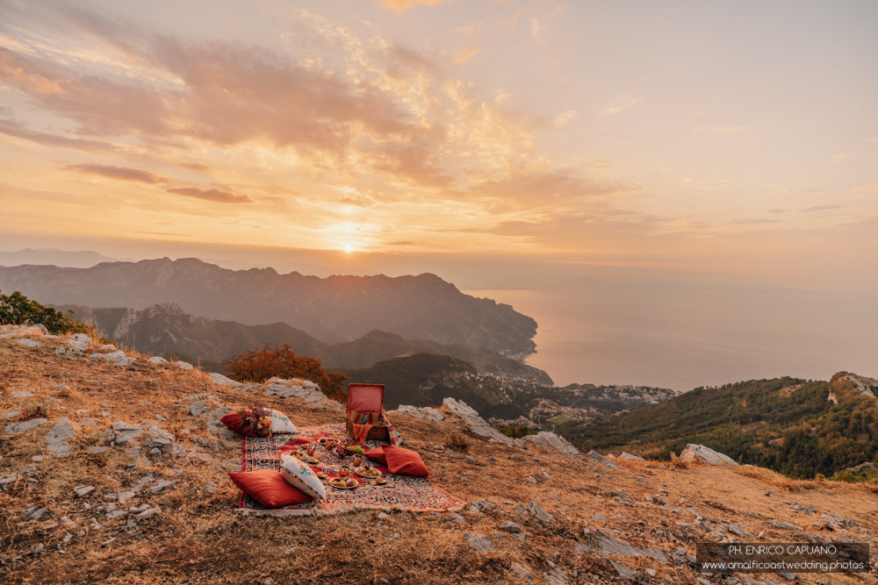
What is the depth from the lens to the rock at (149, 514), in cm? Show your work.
Edge pixels: (136, 519), (159, 507)
Actual size across the view ≈ 33.8 cm
Size in the image = √((159 - 136)² + (519 - 507)²) = 26 px
Focal length ≈ 320 px
Depth = focal length × actual size / size in the image = 320 × 33.8 / 26 = 416.0 cm
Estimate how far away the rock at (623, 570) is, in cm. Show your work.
Edge pixels: (609, 560), (635, 576)
Actual size across the view ≈ 41.7 cm
Size in the image = √((635 - 609)² + (576 - 560)²) = 31 px
Depth = focal length × actual size / size in the image = 320 × 41.7 / 31 = 430.5 cm
